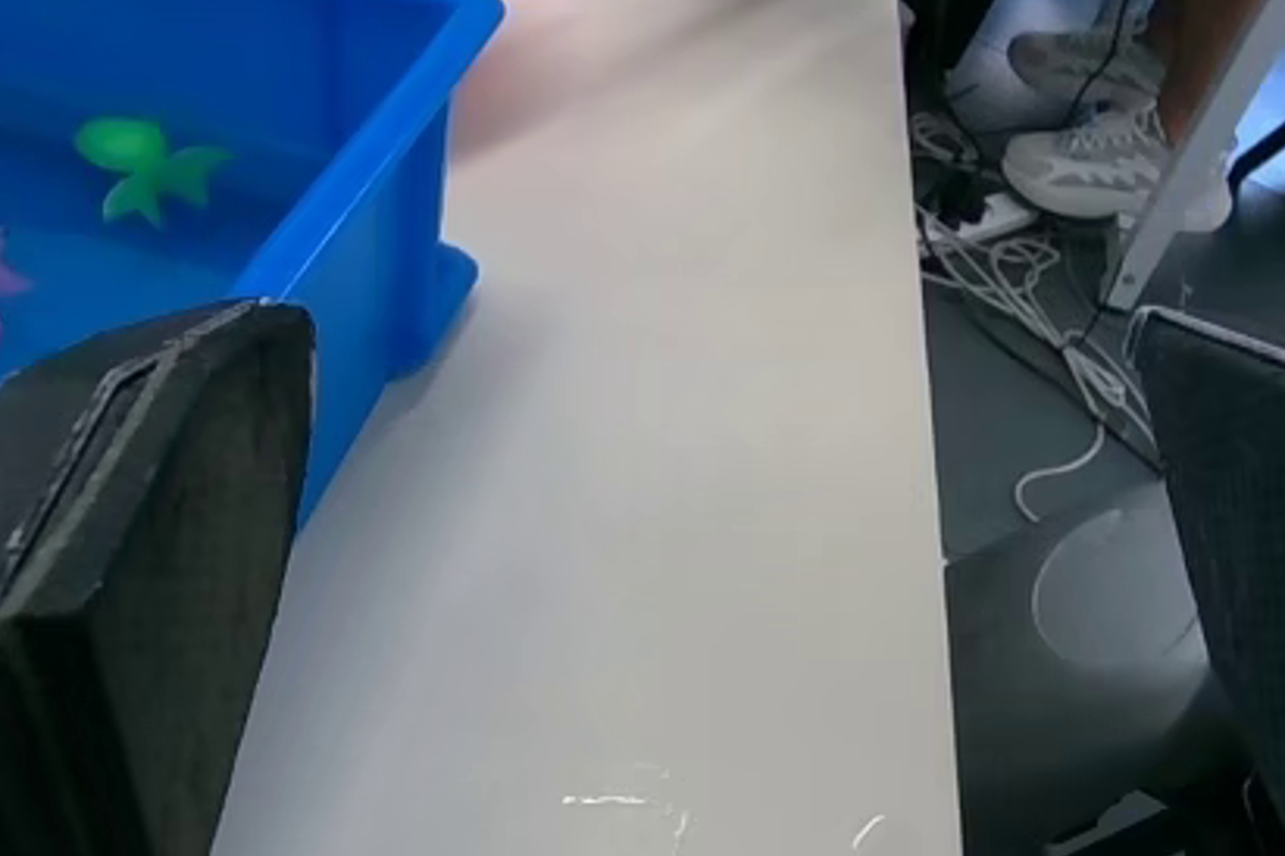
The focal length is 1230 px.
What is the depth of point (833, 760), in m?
0.245
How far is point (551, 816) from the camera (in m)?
0.228
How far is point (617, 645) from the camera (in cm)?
25.5
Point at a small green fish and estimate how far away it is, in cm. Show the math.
Location: (129, 145)
Edges: (144, 215), (156, 125)
Apparent span = √((156 - 144)² + (215 - 125)²) = 91 px
Actual span ≈ 2.2 cm
Distance = focal length × actual span / apparent span = 1230 × 2.2 / 91 = 29.7 cm
